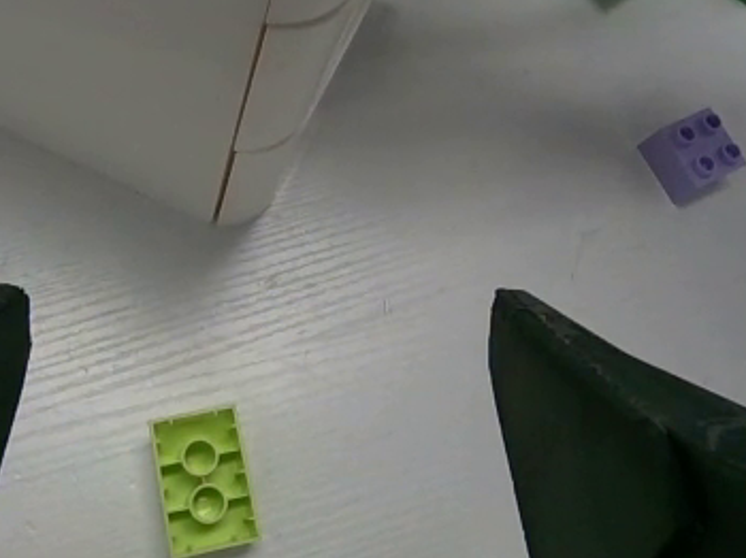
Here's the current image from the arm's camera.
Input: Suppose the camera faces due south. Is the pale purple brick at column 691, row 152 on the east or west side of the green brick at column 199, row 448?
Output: west
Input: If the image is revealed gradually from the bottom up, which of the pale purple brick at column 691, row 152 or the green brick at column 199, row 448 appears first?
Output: the green brick
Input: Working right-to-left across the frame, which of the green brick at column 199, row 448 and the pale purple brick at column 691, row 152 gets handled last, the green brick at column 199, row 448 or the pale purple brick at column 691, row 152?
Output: the green brick
